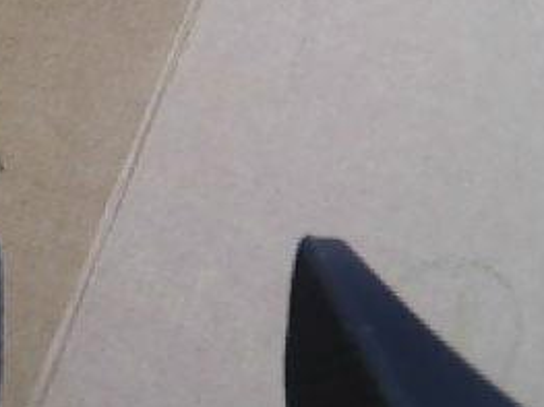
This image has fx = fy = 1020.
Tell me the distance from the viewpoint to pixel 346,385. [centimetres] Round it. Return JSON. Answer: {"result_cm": 10}
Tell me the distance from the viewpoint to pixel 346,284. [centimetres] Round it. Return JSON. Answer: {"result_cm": 11}
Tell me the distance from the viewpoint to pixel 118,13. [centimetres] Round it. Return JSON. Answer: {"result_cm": 41}
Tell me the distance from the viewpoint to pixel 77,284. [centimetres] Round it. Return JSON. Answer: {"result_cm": 36}
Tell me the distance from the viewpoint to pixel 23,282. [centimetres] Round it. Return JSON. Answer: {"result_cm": 36}
